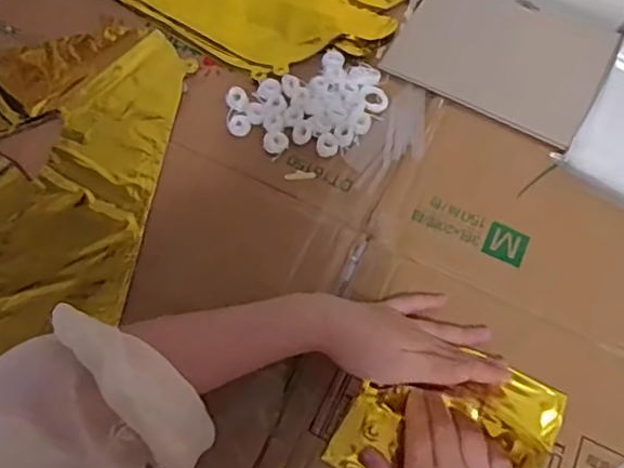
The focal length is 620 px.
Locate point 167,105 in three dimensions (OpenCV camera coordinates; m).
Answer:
(-0.139, -0.124, 0.583)

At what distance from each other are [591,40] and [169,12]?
0.435 m

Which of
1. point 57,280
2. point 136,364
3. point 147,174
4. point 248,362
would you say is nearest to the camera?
point 136,364

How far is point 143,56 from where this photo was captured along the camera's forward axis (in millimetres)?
612

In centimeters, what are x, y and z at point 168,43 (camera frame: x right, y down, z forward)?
(-14.6, -19.3, 61.5)

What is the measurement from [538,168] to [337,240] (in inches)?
7.69

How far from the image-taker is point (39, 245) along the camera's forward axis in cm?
51.6

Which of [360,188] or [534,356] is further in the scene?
[360,188]

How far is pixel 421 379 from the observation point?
0.436 meters

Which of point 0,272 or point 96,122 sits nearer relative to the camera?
point 0,272

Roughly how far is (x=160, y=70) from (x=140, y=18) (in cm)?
7.9

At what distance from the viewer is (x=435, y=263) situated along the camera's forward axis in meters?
0.536

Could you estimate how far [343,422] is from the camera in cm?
47.3

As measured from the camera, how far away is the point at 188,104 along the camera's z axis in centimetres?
58.7

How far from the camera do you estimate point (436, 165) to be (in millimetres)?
571

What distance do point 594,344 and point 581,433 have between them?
0.238 ft

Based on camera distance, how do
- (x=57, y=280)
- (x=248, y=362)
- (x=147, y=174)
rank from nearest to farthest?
(x=248, y=362) < (x=57, y=280) < (x=147, y=174)

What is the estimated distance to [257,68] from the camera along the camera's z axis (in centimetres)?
60.6

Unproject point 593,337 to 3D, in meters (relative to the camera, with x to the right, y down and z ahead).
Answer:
(0.223, 0.082, 0.514)

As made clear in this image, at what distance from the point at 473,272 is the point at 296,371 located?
0.171 meters

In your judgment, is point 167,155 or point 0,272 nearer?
point 0,272

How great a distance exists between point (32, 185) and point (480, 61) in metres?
0.448

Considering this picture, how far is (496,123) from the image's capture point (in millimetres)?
595
